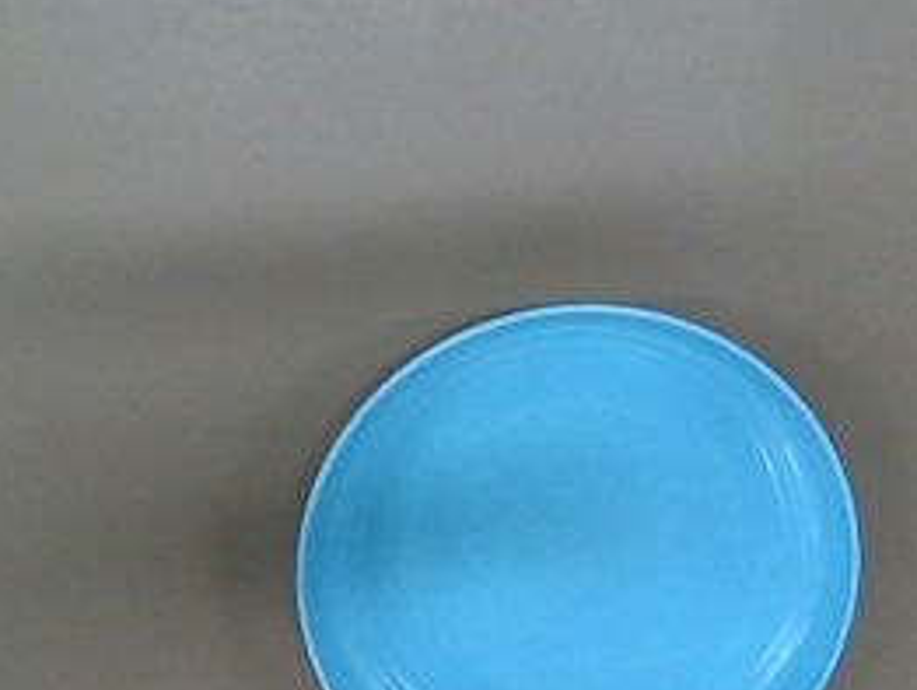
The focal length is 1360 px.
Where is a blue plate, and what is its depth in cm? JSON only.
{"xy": [579, 572], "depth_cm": 49.4}
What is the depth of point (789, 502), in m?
0.484
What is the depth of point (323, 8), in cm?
44.7
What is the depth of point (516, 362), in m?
0.473
